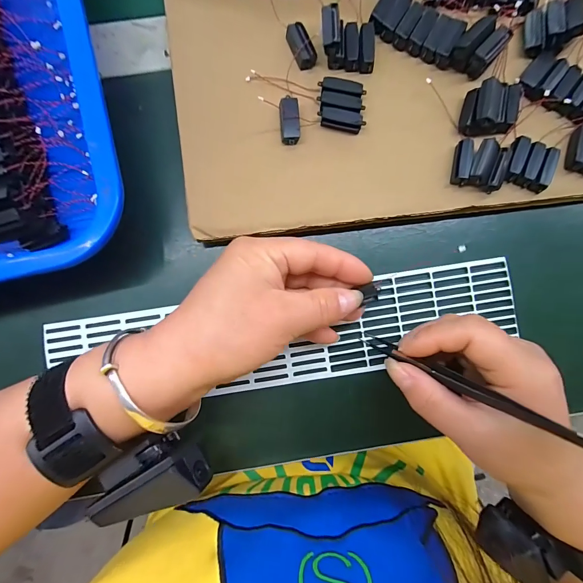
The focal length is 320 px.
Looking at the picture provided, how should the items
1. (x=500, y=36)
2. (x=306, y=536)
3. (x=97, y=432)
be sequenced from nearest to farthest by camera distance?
(x=97, y=432) → (x=306, y=536) → (x=500, y=36)

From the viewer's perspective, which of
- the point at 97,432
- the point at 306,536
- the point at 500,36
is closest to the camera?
the point at 97,432

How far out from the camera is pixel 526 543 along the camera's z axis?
0.643ft

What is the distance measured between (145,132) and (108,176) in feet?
0.245

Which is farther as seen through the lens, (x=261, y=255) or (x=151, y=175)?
(x=151, y=175)

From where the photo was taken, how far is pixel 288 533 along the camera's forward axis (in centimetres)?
18.4

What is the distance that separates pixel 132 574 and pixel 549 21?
0.428 metres

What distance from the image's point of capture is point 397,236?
23.5cm

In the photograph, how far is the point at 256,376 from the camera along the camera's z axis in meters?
0.231

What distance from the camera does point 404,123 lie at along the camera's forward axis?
0.220 m

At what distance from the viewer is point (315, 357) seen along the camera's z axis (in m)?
0.232

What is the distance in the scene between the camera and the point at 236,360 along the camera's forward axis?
0.507ft

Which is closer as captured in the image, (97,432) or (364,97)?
(97,432)

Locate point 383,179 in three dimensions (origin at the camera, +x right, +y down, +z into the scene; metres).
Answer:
(0.064, -0.077, 0.221)

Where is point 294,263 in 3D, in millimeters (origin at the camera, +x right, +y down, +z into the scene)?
(1, -16, 176)

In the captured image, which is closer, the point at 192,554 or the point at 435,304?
the point at 192,554

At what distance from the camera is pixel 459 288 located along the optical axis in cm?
23.6

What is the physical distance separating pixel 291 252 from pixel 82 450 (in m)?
0.140

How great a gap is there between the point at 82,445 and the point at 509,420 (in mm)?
207

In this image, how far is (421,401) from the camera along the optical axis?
178 millimetres

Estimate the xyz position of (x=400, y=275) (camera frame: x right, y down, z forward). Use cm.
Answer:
(8.0, -1.2, 23.5)

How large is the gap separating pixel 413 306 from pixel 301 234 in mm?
98

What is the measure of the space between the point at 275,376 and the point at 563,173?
24.9 cm
